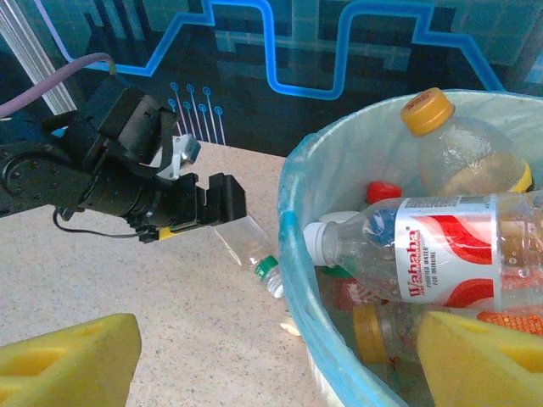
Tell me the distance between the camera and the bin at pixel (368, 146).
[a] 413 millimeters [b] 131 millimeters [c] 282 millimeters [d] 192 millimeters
[c]

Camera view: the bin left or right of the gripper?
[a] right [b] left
[a]

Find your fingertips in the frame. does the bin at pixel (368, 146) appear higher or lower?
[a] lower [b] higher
[b]

